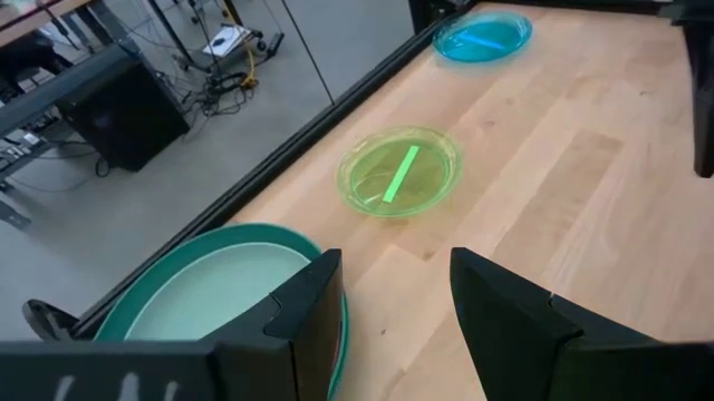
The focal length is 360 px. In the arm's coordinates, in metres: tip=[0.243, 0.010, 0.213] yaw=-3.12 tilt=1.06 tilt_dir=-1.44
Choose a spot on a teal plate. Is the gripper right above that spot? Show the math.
Teal plate: pixel (206, 273)
Spot straight below the gripper: below the image
Gap right in the image ≈ -0.224 m
Gap up in the image ≈ 0.138 m
Image right, in the arm's axes = (cos(yaw), sin(yaw)) = (cos(-3.12), sin(-3.12)) = (-1.000, -0.022)
Image up, in the arm's axes = (-sin(yaw), cos(yaw)) = (0.022, -1.000)
Move = gap right × image right + gap up × image up = -0.224 × (-1.000, -0.022) + 0.138 × (0.022, -1.000) = (0.227, -0.133) m
Target = tip + move = (0.243, 0.010) + (0.227, -0.133) = (0.470, -0.123) m
Distance to move = √(0.227² + (-0.133)²) = 0.263 m
Lined up (within 0.02 m)? 0.263 ≥ 0.02, so no
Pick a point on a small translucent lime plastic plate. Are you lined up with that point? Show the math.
Small translucent lime plastic plate: pixel (399, 168)
Spot straight below the gripper: below the image
Gap right in the image ≈ -0.006 m
Gap up in the image ≈ 0.279 m
Image right, in the arm's axes = (cos(yaw), sin(yaw)) = (cos(-3.12), sin(-3.12)) = (-1.000, -0.022)
Image up, in the arm's axes = (-sin(yaw), cos(yaw)) = (0.022, -1.000)
Move = gap right × image right + gap up × image up = -0.006 × (-1.000, -0.022) + 0.279 × (0.022, -1.000) = (0.012, -0.279) m
Target = tip + move = (0.243, 0.010) + (0.012, -0.279) = (0.255, -0.269) m
Distance to move = √(0.012² + (-0.279)²) = 0.279 m
Lined up (within 0.02 m)? 0.279 ≥ 0.02, so no
